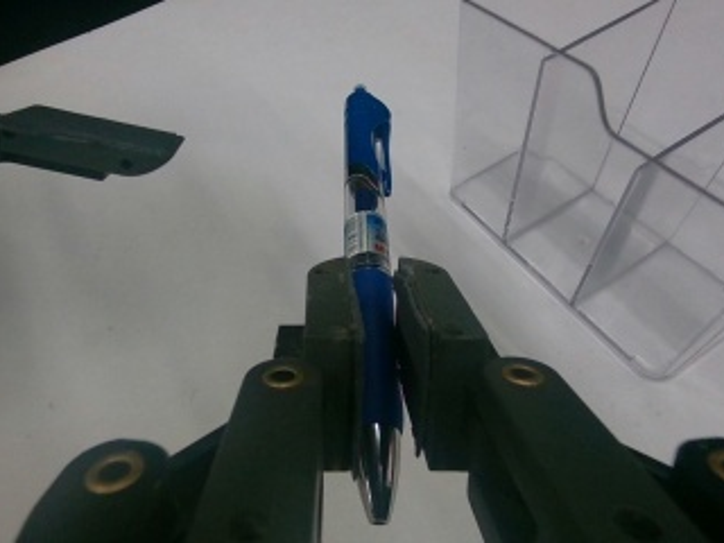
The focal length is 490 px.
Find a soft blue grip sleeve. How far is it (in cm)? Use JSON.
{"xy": [372, 279], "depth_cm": 9.8}
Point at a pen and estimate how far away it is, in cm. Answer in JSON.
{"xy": [367, 114], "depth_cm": 16.5}
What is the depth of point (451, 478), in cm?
17.7
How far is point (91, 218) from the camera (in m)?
0.280
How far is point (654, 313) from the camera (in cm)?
16.5
